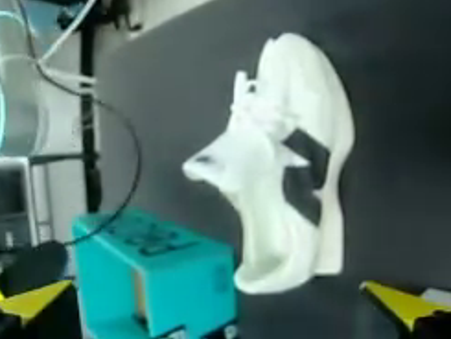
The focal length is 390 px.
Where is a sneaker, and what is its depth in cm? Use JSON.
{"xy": [282, 150], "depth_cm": 39.9}
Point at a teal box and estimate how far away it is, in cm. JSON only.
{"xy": [155, 280], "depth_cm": 51.0}
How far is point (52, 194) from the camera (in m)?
3.109
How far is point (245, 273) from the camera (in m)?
0.413
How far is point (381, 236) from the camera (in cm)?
38.7
